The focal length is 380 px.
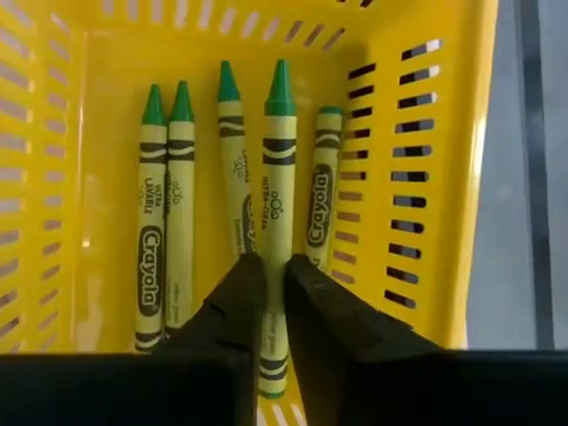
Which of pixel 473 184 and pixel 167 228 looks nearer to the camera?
pixel 473 184

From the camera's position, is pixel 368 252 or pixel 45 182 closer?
pixel 45 182

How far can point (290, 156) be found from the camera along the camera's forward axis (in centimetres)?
9.5

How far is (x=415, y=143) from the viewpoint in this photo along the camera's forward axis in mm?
112

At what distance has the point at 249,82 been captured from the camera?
13.0 cm

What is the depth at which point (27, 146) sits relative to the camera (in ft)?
0.27

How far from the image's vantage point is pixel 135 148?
12.0 cm

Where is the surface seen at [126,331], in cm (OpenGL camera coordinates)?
(-5.3, -4.0, -12.3)

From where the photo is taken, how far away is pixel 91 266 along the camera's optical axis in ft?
0.39

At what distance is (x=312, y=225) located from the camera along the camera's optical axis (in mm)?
137

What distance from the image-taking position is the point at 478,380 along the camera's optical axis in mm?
38

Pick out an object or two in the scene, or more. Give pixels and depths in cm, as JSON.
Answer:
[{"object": "yellow-green crayon", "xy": [273, 225], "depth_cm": 9.8}]

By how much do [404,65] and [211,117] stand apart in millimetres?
61

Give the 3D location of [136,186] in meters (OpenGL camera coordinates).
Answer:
(-0.048, 0.009, -0.121)

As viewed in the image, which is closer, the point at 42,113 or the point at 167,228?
the point at 42,113

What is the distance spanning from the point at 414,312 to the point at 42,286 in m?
0.10

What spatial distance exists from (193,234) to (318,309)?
63mm

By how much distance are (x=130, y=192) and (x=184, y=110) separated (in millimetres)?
31
